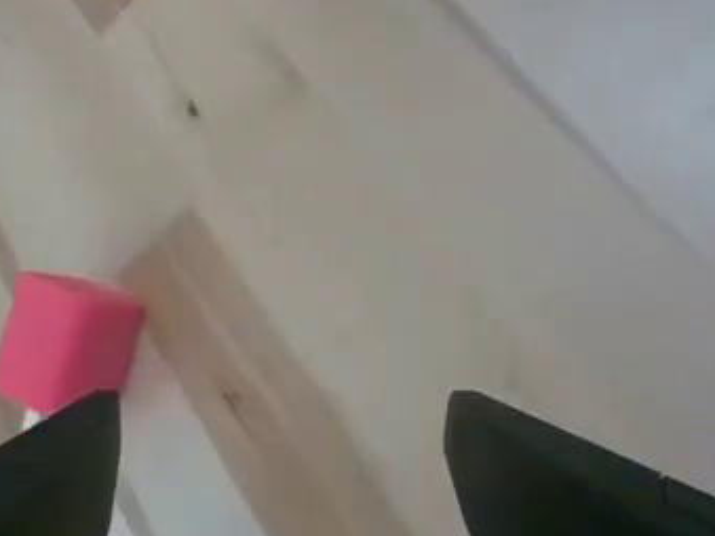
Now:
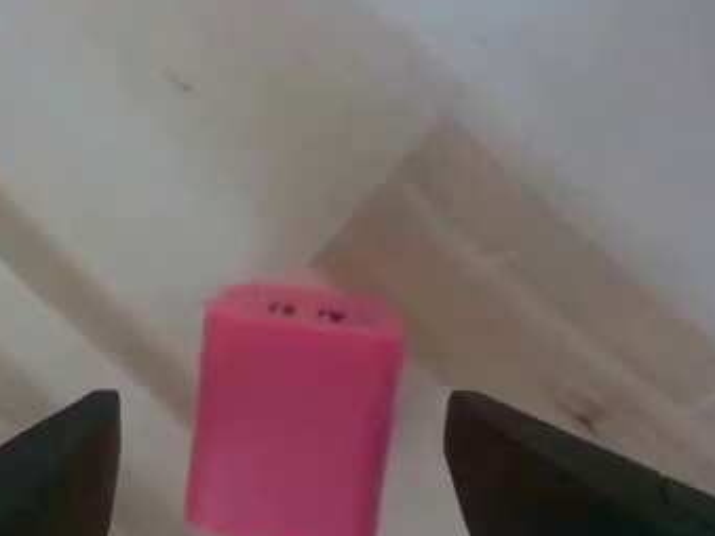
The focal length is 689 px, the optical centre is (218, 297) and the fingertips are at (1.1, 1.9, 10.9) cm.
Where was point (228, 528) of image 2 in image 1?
[10, 390]
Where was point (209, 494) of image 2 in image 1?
[1, 371]
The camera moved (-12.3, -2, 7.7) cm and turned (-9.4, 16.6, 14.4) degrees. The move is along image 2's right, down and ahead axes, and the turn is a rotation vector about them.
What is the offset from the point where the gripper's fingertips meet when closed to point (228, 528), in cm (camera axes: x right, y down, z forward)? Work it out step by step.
Same point in image 1: (10, 390)
Lens distortion: small
With the camera's turn undone = (10, 390) rotated by (9.4, -16.6, -14.4) degrees = (-208, 364)
Parallax in x = -208 - 228 = -436 px
Pixels from centre = -208 - 218 = -426 px
Depth = (focal length · move right - pixels from centre · move ahead) / parallax = (689 · (-12.3) - (-426) · 7.7) / (-436) = (-8474.7 - (-3280.2)) / (-436) = -5194.5 / (-436) = 11.9 cm
Right of the camera = (x - centre x) · depth / focal length = (228 - 218) · 11.9 / 689 = 0.2 cm
Down from the camera = (y - centre y) · depth / focal length = (528 - 297) · 11.9 / 689 = 4.0 cm
From the fingertips = (right, down, depth) - fingertips = (0.2, 4.0, 11.9) - (1.1, 1.9, 10.9) = (-0.9, 2.1, 1.0) cm
Would closing now pinch that exact spot? no
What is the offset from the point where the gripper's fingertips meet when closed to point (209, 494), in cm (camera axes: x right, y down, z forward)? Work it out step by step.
Same point in image 1: (1, 371)
Lens distortion: small
With the camera's turn undone = (1, 371) rotated by (9.4, -16.6, -14.4) degrees = (-226, 346)
Parallax in x = -226 - 209 = -435 px
Pixels from centre = -226 - 218 = -444 px
Depth = (focal length · move right - pixels from centre · move ahead) / parallax = (689 · (-12.3) - (-444) · 7.7) / (-435) = (-8474.7 - (-3418.8)) / (-435) = -5055.9 / (-435) = 11.6 cm
Right of the camera = (x - centre x) · depth / focal length = (209 - 218) · 11.6 / 689 = -0.2 cm
Down from the camera = (y - centre y) · depth / focal length = (494 - 297) · 11.6 / 689 = 3.3 cm
From the fingertips = (right, down, depth) - fingertips = (-0.2, 3.3, 11.6) - (1.1, 1.9, 10.9) = (-1.3, 1.4, 0.7) cm
Would closing now pinch that exact spot? maybe
